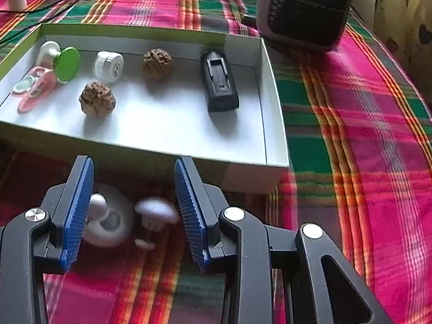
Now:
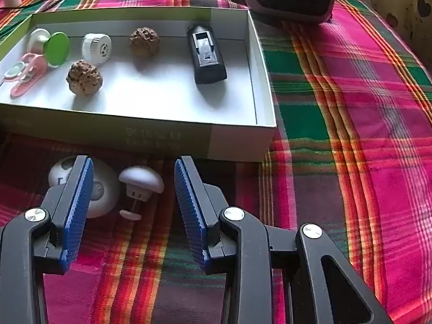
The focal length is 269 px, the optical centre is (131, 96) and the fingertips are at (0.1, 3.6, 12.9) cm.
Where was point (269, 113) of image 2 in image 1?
[281, 148]
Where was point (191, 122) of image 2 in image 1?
[206, 157]
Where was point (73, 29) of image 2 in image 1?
[83, 43]
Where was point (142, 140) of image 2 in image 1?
[156, 171]
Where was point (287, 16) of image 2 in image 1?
[296, 44]
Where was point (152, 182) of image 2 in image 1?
[167, 213]
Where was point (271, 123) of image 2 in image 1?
[283, 161]
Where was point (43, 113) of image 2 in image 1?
[55, 137]
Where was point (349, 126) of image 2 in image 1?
[351, 159]
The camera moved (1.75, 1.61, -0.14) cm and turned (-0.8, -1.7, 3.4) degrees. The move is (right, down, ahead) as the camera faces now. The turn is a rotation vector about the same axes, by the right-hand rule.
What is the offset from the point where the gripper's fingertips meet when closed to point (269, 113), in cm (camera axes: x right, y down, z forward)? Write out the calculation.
In image 1: (281, 148)
Lens distortion: too large to triangulate
Estimated depth: about 14.4 cm
Right of the camera: about 8.2 cm
Down from the camera: about 1.0 cm
Offset = (right, down, depth) - fingertips = (8.2, 1.0, 14.4) - (0.1, 3.6, 12.9) = (8.1, -2.6, 1.5) cm
Would closing now pinch that exact spot? no
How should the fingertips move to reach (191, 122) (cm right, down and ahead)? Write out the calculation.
In image 1: (206, 157)
Lens distortion: too large to triangulate
Estimated depth: about 14.2 cm
Right of the camera = (x - centre x) * depth / focal length = (191 - 131) * 14.2 / 269 = 3.2 cm
Down from the camera = (y - centre y) * depth / focal length = (122 - 96) * 14.2 / 269 = 1.4 cm
Offset = (right, down, depth) - fingertips = (3.2, 1.4, 14.2) - (0.1, 3.6, 12.9) = (3.1, -2.2, 1.3) cm
Would closing now pinch that exact spot? no
